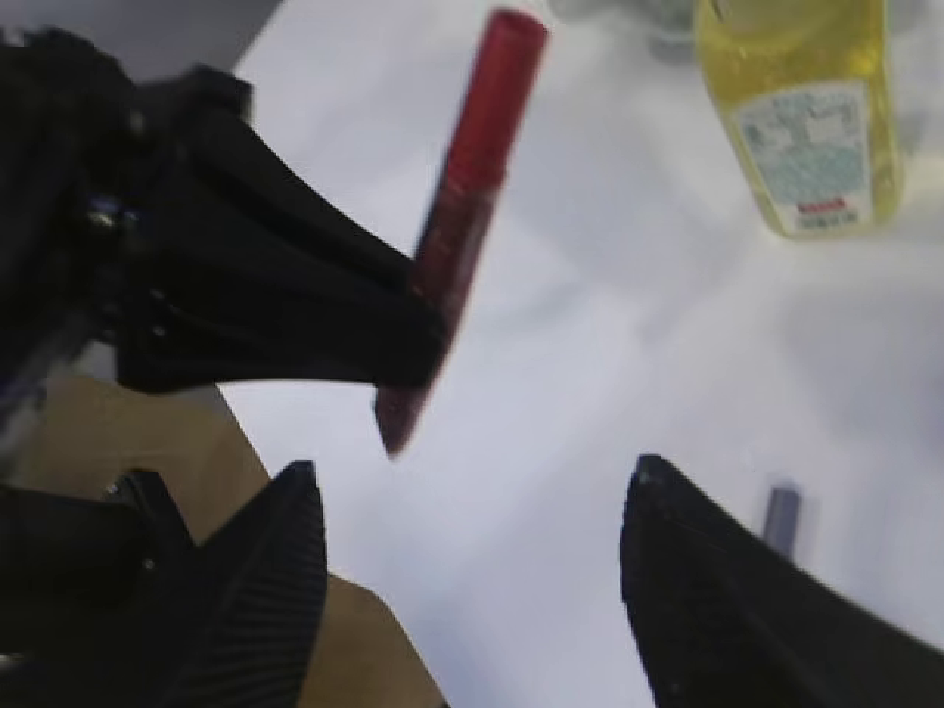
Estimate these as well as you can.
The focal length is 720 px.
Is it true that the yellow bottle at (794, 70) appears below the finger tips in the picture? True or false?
False.

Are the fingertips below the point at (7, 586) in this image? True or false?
False.

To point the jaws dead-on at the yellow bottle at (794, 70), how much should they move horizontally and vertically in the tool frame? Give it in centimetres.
It's 11.2 centimetres right and 5.0 centimetres up in the gripper's frame.

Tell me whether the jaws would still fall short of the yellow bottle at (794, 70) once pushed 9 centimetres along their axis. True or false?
true

